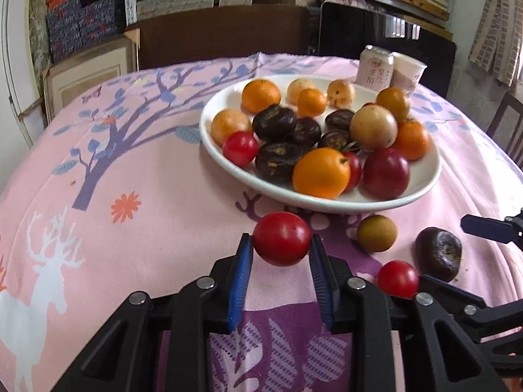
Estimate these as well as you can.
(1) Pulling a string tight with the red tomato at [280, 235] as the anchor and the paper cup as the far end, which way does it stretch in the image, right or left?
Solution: Right
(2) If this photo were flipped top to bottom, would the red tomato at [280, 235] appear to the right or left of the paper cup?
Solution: Left
